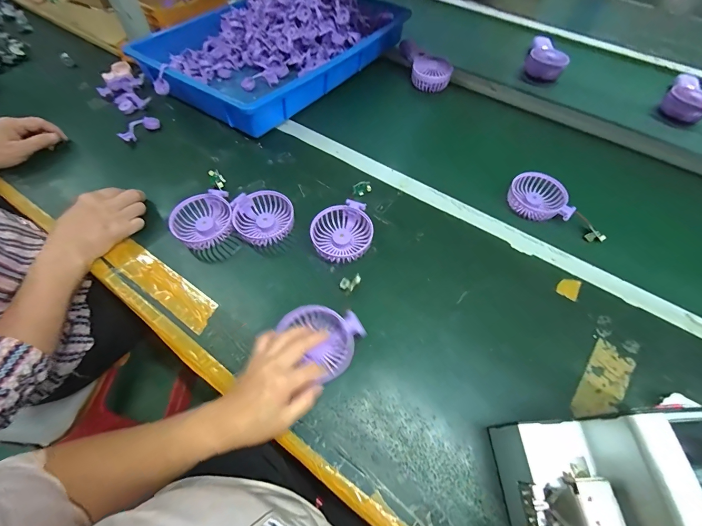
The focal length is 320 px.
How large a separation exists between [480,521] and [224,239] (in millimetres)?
467

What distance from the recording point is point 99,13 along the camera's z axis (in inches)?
33.08

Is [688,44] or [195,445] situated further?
[688,44]

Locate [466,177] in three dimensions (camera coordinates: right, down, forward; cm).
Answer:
(31.9, -23.5, 87.7)

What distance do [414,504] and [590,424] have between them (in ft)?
0.613

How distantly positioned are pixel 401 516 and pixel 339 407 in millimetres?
120

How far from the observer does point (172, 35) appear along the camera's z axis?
0.687 meters

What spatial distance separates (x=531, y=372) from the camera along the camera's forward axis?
15.25 inches

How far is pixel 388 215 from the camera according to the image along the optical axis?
513 mm

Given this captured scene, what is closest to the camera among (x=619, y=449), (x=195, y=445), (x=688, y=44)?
(x=619, y=449)

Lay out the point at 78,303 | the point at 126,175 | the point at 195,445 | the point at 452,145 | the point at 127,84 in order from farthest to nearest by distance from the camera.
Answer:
the point at 452,145, the point at 127,84, the point at 126,175, the point at 78,303, the point at 195,445

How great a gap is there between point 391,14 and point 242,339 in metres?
0.771

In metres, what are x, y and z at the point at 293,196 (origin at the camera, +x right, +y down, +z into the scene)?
(-0.096, -0.110, 0.532)

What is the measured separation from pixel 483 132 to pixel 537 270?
493 mm

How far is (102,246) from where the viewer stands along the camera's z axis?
0.466 metres

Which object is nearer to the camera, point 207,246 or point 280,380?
point 280,380

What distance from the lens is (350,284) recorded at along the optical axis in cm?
44.3

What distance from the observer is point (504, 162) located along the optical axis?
2.678 ft

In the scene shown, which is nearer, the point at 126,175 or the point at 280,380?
the point at 280,380

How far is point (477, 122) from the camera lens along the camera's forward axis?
31.68 inches

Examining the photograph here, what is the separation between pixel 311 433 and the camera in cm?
36.1

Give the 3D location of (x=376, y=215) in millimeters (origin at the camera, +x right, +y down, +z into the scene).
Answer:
(42, -77, 515)

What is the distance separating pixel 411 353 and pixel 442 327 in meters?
0.056
